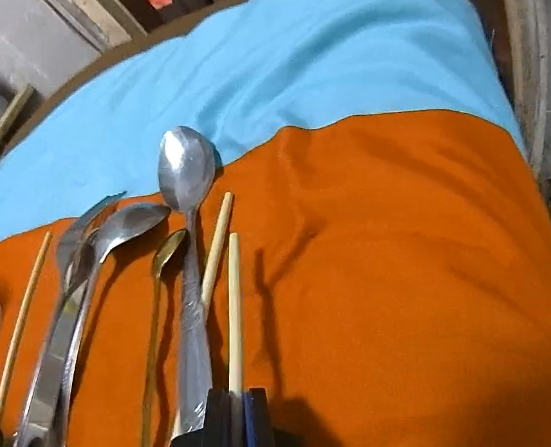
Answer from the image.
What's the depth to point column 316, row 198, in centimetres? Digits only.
16.6
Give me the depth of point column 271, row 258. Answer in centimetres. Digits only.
16.0
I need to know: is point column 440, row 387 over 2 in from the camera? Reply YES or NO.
YES
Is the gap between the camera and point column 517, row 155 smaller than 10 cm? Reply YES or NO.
NO
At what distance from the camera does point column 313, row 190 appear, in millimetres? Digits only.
169
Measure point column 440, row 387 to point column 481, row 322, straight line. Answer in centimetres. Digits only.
2.5
